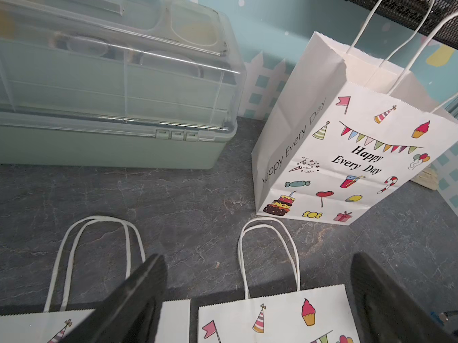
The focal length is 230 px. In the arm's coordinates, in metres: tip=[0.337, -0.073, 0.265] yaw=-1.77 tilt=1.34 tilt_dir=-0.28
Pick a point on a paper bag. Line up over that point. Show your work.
Paper bag: at (356, 129)
Where the gripper would land: below the image
Error right in the image ≈ 0.149 m
Error up in the image ≈ 0.190 m
Image right, in the arm's axes = (cos(yaw), sin(yaw)) = (cos(-1.77), sin(-1.77)) = (-0.198, -0.980)
Image up, in the arm's axes = (-sin(yaw), cos(yaw)) = (0.980, -0.198)
Move = error right × image right + error up × image up = 0.149 × (-0.198, -0.980) + 0.190 × (0.980, -0.198) = (0.157, -0.184) m
Goal = tip + move = (0.337, -0.073) + (0.157, -0.184) = (0.494, -0.257) m
Length of the move = √(0.157² + (-0.184)²) = 0.242 m
Lined up before the move (within 0.02 m)? 0.242 ≥ 0.02, so no
